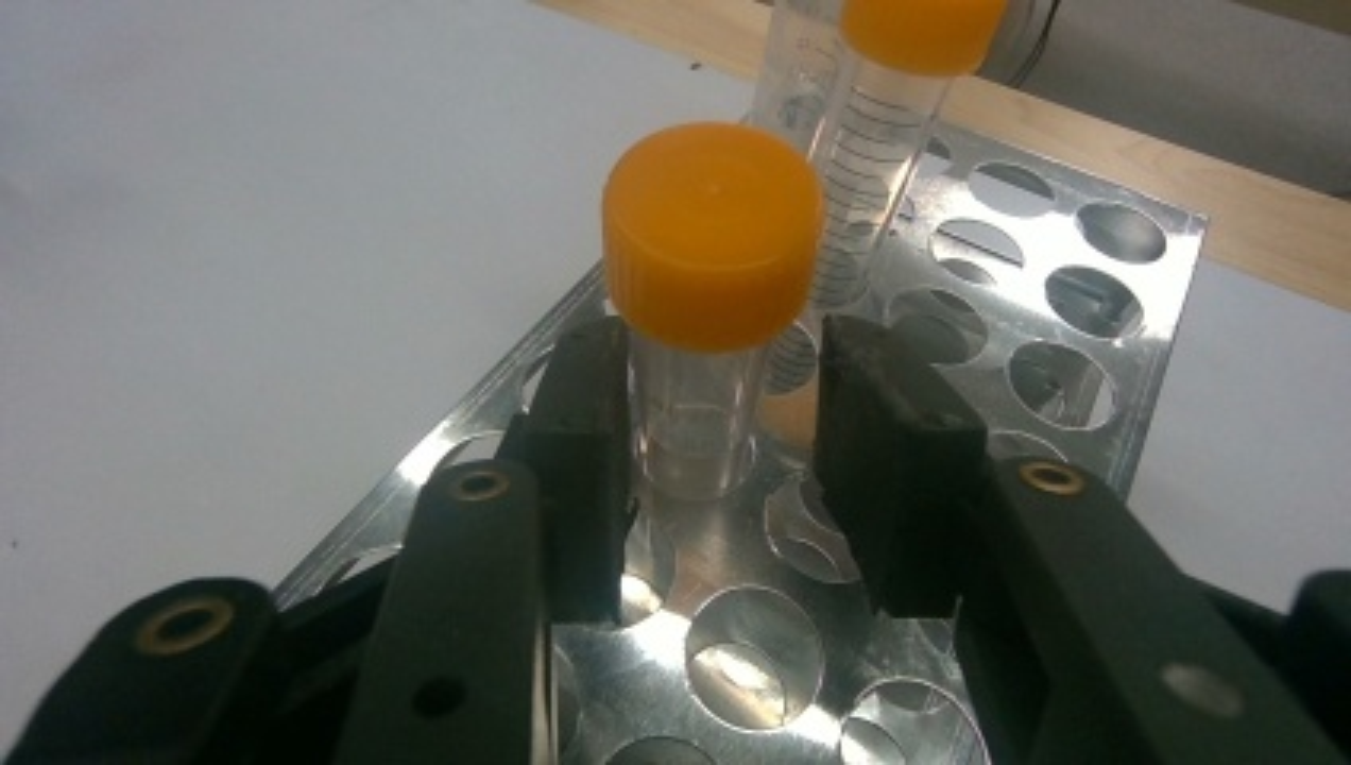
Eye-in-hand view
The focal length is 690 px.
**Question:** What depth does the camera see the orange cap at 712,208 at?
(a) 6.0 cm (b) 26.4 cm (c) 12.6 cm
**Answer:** a

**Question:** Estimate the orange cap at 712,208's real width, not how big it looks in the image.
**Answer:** 1.9 cm

